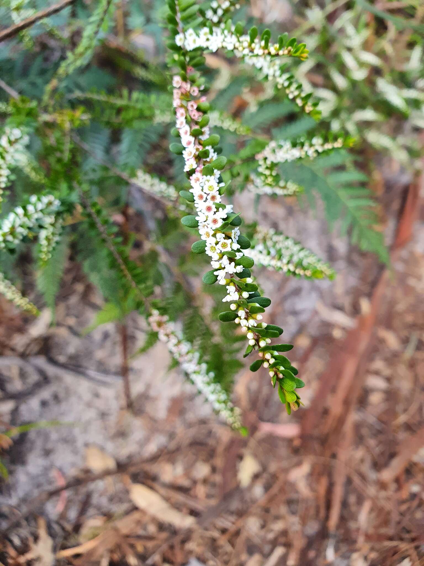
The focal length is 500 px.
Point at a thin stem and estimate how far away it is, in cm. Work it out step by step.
Position in the image: (125, 364)
Edges: (123, 322), (129, 409)
Size in pixels = sqrt((129 - 123)^2 + (409 - 322)^2) = 87 px
Real size ≈ 6.4 cm
Distance = focal length * real size / size in pixels = 500 * 6.4 / 87 = 36.8 cm
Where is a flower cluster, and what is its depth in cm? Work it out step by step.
Position in the image: (211, 197)
Edges: (177, 75), (244, 331)
Size in pixels = sqrt((244 - 177)^2 + (331 - 75)^2) = 265 px
Real size ≈ 11.0 cm
Distance = focal length * real size / size in pixels = 500 * 11.0 / 265 = 20.8 cm
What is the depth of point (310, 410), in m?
0.397
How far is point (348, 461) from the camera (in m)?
0.380
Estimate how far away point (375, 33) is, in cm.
45.6
